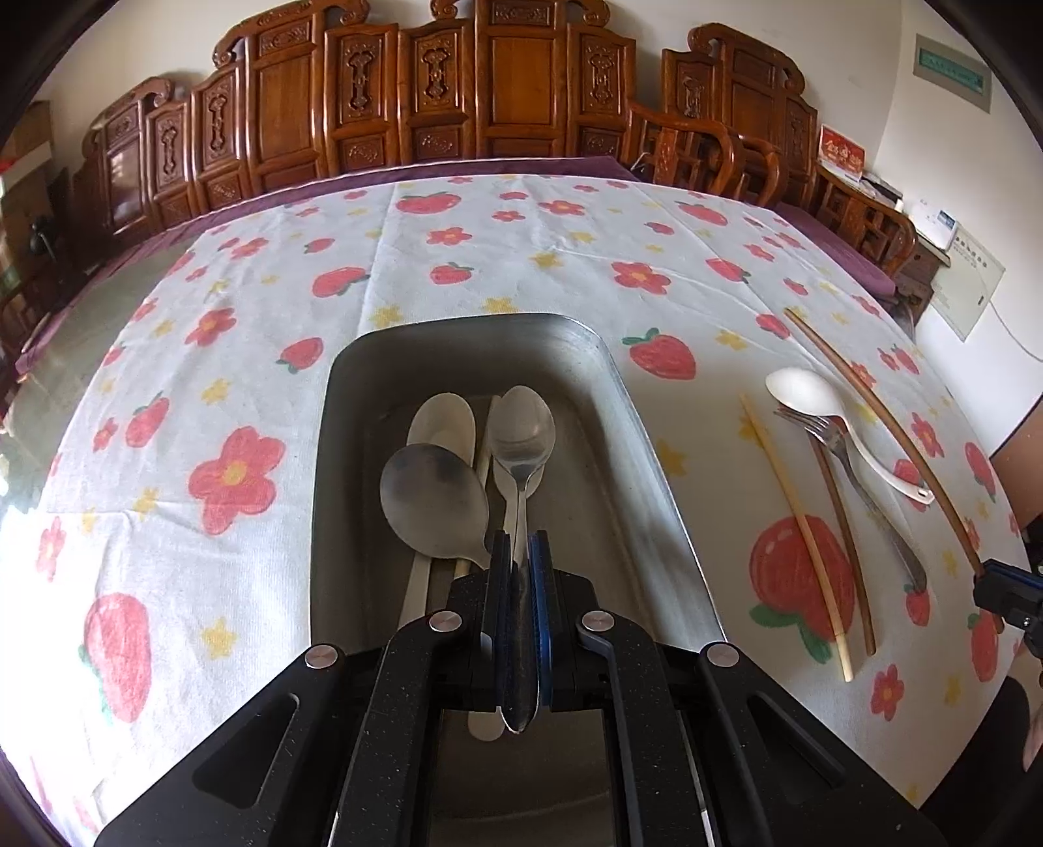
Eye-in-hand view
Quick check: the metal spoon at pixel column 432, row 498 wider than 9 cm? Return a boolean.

False

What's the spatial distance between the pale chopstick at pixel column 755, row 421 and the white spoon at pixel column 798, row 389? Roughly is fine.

5 cm.

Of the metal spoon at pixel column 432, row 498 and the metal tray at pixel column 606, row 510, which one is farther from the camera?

The metal tray.

